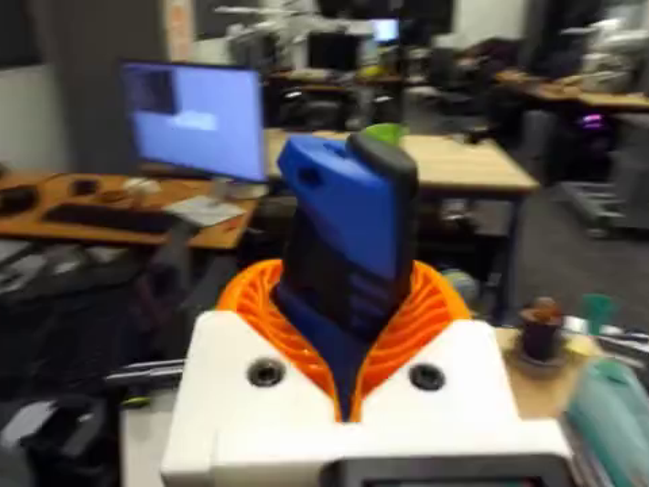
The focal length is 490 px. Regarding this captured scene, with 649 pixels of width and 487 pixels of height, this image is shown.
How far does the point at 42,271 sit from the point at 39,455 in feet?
8.655

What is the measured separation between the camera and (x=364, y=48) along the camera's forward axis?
5.546 m

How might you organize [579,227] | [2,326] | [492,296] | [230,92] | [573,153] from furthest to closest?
[573,153]
[579,227]
[492,296]
[230,92]
[2,326]

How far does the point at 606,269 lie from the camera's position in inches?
139.90

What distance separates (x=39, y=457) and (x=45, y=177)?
1.787 meters

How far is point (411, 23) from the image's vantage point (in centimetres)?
636.0

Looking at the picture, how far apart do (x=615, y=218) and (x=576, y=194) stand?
0.585 metres

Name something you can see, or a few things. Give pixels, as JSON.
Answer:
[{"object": "blue screwdriver", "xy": [348, 250]}]

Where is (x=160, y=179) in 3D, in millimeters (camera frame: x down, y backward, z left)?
(-272, -2085, 693)

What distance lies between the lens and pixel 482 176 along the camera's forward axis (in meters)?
2.524

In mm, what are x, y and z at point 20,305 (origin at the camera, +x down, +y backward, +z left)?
(127, -1027, 628)

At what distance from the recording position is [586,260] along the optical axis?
12.072ft

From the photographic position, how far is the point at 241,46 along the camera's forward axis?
461.1cm

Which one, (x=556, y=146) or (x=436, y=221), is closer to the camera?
(x=436, y=221)

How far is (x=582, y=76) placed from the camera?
5.221m

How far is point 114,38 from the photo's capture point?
9.424ft

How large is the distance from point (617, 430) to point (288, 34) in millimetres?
5377

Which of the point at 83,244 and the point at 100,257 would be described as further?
the point at 100,257
